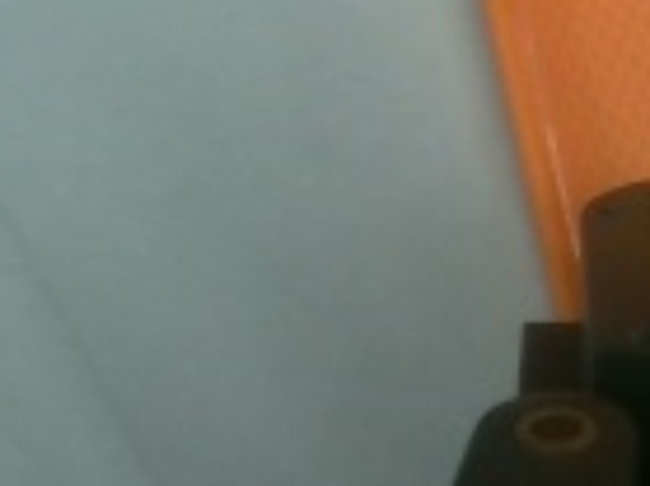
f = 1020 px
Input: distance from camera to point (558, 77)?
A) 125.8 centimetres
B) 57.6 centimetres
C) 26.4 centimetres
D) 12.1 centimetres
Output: D)
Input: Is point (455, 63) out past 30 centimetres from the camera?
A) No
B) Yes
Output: A)
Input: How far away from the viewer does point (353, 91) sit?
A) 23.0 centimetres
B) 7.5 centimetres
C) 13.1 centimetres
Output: C)
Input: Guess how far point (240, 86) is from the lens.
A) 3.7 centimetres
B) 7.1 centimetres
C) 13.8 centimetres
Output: C)
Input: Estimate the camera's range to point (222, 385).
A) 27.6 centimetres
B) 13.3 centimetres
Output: B)
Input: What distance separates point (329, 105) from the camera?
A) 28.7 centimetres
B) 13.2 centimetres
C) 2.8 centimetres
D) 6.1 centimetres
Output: B)
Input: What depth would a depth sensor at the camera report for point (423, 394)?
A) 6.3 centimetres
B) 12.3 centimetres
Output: B)
